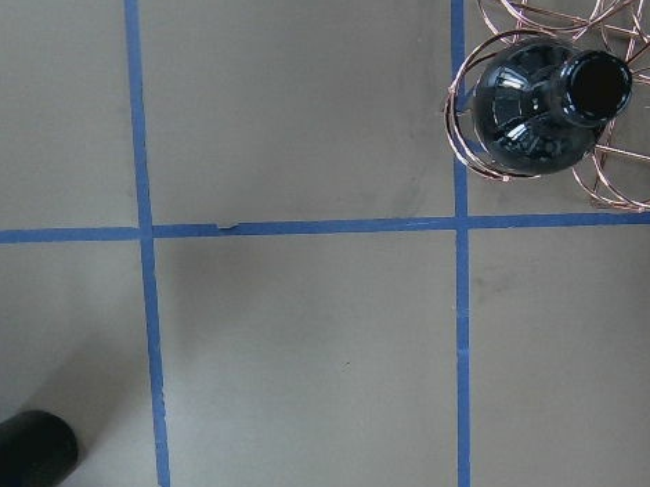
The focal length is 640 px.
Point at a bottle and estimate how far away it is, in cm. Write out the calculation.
Position in the image: (523, 134)
Edges: (528, 175), (566, 43)
Span in the image = sqrt((566 - 528)^2 + (175 - 43)^2) = 137 px
Actual span ≈ 6.9 cm
Depth = focal length * actual span / span in the image = 640 * 6.9 / 137 = 32.2 cm
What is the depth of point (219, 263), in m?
0.501
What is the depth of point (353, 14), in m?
0.478
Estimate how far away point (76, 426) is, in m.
0.516
